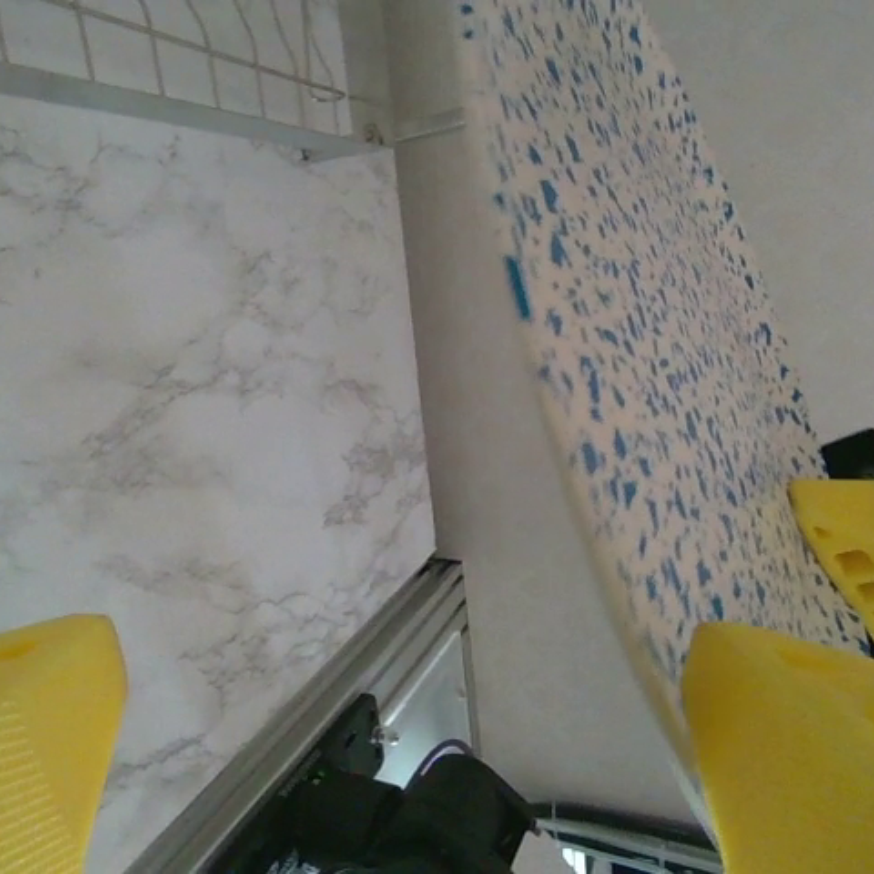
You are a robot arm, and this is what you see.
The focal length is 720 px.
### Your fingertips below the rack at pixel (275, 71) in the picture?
yes

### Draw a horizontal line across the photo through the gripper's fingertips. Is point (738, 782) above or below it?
below

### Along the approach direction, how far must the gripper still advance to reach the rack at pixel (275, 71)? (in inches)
~15.0 inches

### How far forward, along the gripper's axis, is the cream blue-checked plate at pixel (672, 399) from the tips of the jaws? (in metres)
~0.073 metres

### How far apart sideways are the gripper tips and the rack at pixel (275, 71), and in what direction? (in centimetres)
7.6 centimetres to the left

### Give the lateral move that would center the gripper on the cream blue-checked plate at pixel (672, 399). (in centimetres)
5.9 centimetres to the right

